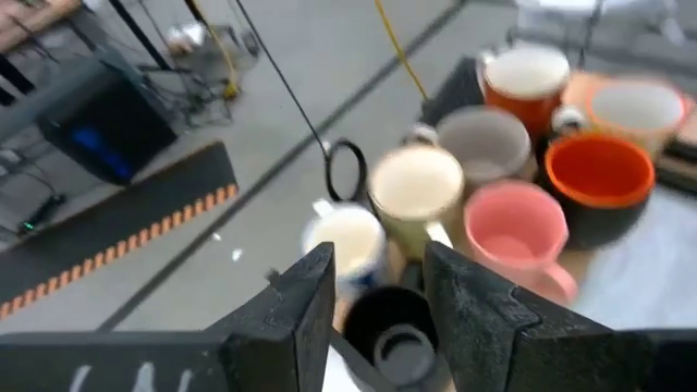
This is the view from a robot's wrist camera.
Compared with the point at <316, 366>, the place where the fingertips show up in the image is higher.
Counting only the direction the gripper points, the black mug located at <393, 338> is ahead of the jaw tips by 18.6 cm.
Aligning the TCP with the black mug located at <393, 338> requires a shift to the right.
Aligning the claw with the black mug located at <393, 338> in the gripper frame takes 3.1 cm to the right and 19.5 cm down.
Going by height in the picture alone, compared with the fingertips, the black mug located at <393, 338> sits lower.
